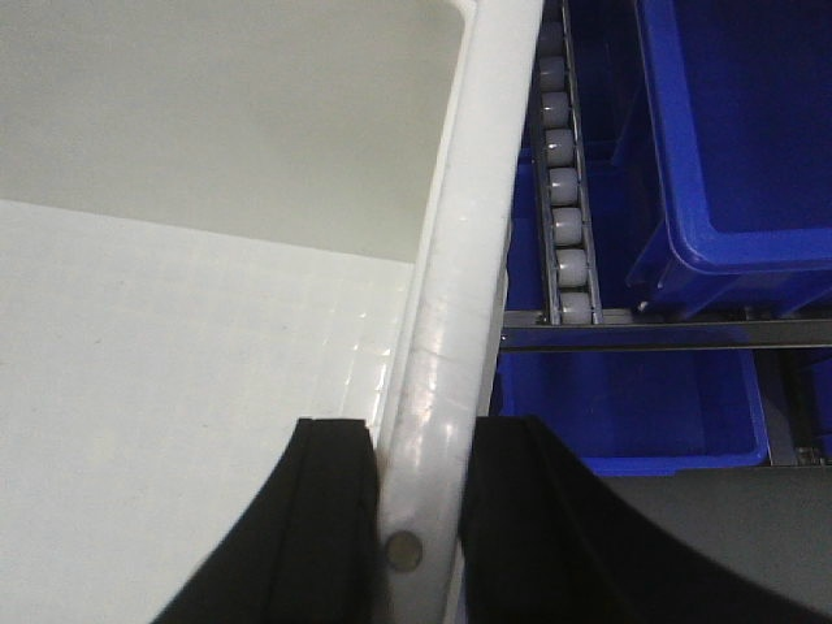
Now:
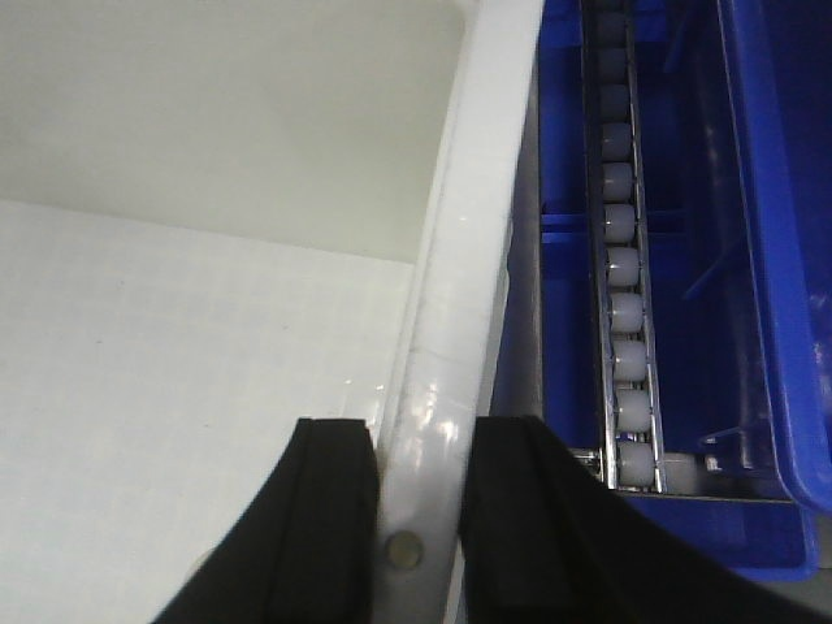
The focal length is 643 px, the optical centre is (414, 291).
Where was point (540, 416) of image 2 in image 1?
hidden
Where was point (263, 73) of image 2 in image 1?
out of view
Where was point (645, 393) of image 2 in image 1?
[581, 252]
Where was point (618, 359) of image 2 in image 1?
[557, 226]
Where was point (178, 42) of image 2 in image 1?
out of view
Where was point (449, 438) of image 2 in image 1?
moved
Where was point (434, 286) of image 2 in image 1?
moved
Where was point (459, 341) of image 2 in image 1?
moved
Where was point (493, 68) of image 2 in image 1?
moved
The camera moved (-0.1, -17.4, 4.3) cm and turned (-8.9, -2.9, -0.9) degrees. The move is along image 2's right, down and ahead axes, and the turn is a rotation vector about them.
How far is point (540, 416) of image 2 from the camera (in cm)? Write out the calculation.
Same point in image 1: hidden, so can't triangulate
Depth by eye ≈ 41.9 cm
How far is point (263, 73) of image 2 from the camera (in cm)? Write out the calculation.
Same point in image 1: out of view, so can't triangulate
Depth by eye ≈ 22.5 cm
